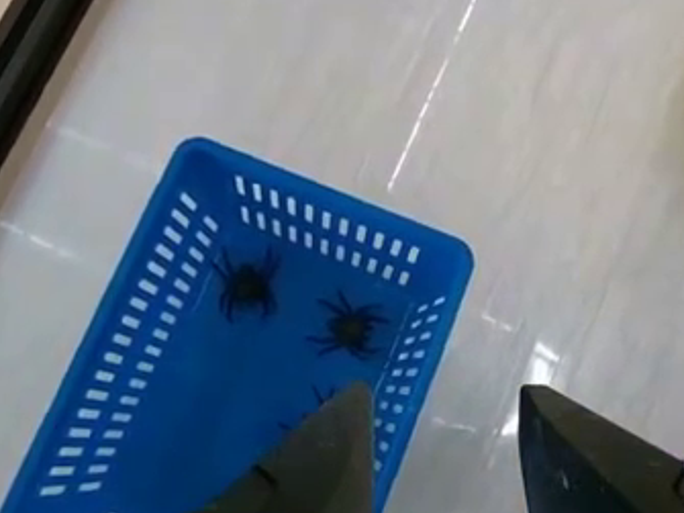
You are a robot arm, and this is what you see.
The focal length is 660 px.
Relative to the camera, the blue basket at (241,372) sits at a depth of 10.9 inches.
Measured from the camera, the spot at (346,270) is 11.1 inches away.
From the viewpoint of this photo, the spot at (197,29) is 12.5 inches away.
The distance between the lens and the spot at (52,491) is 9.0 inches.
